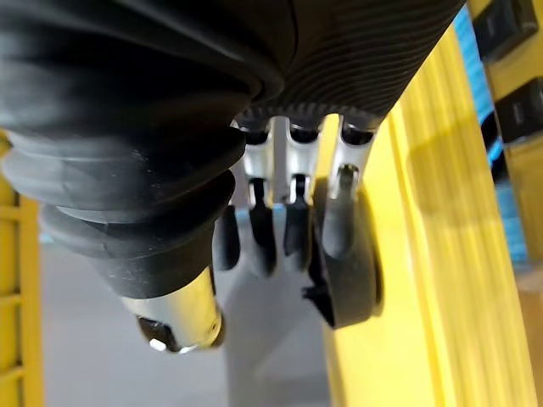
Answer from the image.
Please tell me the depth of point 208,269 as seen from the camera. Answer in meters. 0.080m or so.
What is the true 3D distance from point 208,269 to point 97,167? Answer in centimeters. They're about 4.3cm apart.
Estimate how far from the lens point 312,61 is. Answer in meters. Its depth is about 0.069m.
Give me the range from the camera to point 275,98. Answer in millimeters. The camera is 84mm from point 275,98.
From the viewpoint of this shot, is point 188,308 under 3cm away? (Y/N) N
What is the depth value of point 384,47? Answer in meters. It's roughly 0.068m from the lens.
